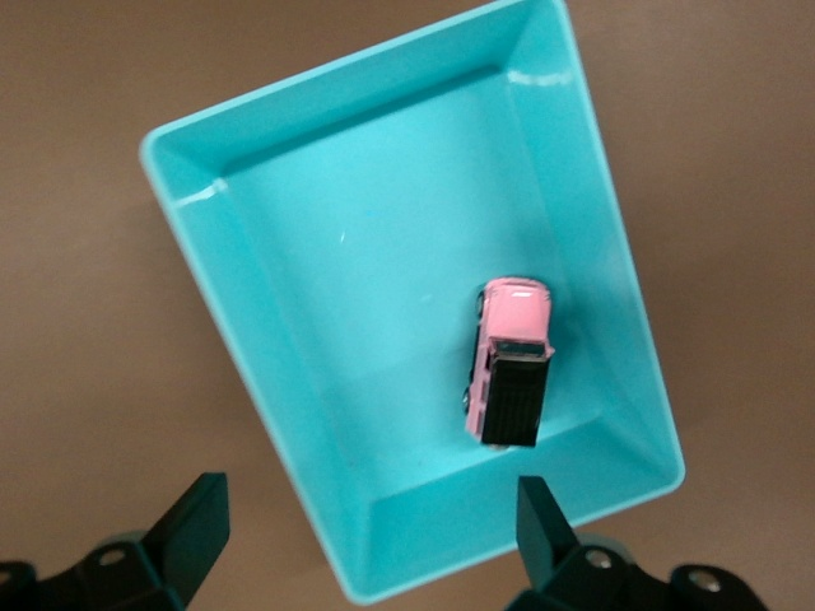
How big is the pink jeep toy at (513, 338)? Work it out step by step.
Actual span: about 12.5 cm
Edge pixels: (498, 446), (522, 277)
Apparent span = sqrt((522 - 498)^2 + (446 - 277)^2) = 171 px
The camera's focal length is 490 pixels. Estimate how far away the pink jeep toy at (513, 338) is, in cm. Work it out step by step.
Depth = focal length * actual span / apparent span = 490 * 12.5 / 171 = 35.8 cm
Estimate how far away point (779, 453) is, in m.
0.43
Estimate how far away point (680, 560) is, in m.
0.45
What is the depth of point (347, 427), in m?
0.40
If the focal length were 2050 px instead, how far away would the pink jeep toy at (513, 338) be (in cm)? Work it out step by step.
Depth = focal length * actual span / apparent span = 2050 * 12.5 / 171 = 149.9 cm
